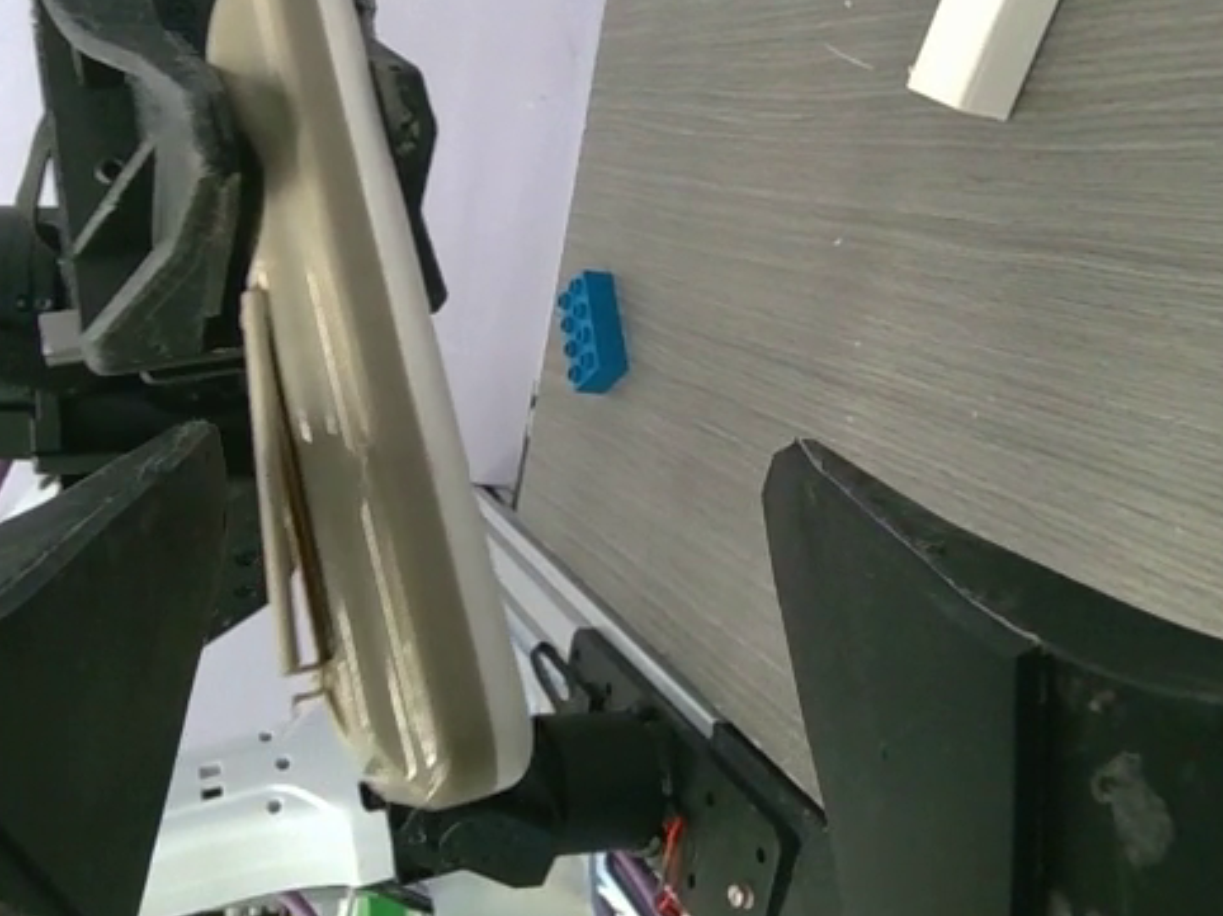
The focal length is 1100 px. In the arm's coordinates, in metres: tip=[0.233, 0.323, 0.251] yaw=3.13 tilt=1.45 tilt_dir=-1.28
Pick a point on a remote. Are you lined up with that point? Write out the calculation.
Remote: pixel (361, 386)
Spot straight below the gripper: (493, 462)
Offset right in the image: about -0.005 m
Offset up in the image: about 0.009 m
Image right, in the arm's axes = (cos(yaw), sin(yaw)) = (cos(3.13), sin(3.13)) = (-1.000, 0.012)
Image up, in the arm's axes = (-sin(yaw), cos(yaw)) = (-0.012, -1.000)
Move = offset right * image right + offset up * image up = -0.005 * (-1.000, 0.012) + 0.009 * (-0.012, -1.000) = (0.005, -0.009) m
Target = tip + move = (0.233, 0.323) + (0.005, -0.009) = (0.238, 0.314) m
Distance to move = sqrt(0.005^2 + (-0.009)^2) = 0.010 m
Lined up (within 0.02 m)? 0.010 < 0.02, so yes
